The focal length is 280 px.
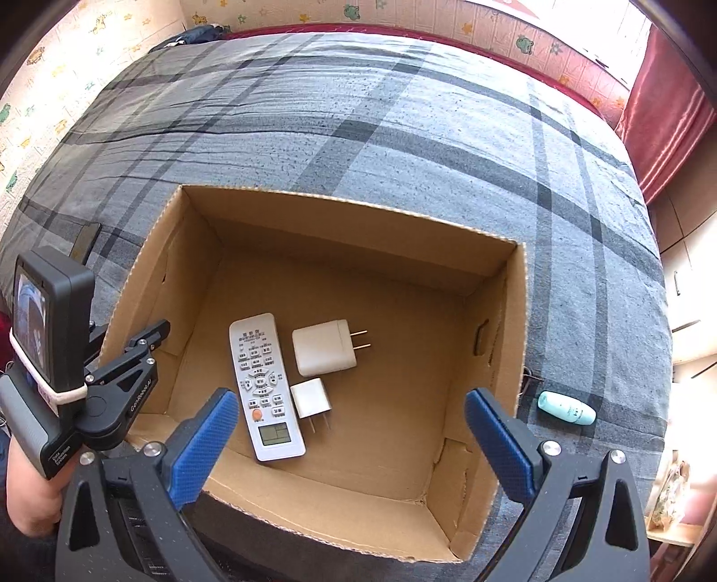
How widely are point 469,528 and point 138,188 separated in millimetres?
621

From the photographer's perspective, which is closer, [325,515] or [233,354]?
[325,515]

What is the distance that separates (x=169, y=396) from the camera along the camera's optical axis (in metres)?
0.245

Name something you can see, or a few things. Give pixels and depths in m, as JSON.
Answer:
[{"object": "small white charger", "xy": [311, 398], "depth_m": 0.222}, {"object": "open cardboard box", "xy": [515, 323], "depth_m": 0.158}, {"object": "white remote", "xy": [265, 384], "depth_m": 0.231}, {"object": "large white charger", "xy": [323, 347], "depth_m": 0.234}, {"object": "small teal bottle", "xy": [567, 408], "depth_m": 0.214}, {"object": "bed", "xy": [403, 134], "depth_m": 0.357}]

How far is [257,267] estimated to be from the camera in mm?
290

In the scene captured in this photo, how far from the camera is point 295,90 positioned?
415 millimetres

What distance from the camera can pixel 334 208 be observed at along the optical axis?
18.9 cm

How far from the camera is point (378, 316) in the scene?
26.9cm

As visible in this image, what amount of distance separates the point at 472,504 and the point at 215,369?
0.259 m

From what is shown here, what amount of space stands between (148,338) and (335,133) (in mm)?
371

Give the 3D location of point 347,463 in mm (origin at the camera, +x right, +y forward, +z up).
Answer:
(-6, 227, -141)

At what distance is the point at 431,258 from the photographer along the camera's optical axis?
0.204 m

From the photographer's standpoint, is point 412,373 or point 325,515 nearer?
point 325,515

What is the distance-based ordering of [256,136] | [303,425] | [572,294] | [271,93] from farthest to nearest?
[271,93]
[256,136]
[572,294]
[303,425]

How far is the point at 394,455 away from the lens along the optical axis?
0.228 meters

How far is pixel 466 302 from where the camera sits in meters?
0.264

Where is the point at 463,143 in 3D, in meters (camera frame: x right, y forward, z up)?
(0.173, 0.354, 0.266)

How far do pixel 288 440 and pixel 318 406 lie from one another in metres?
0.045
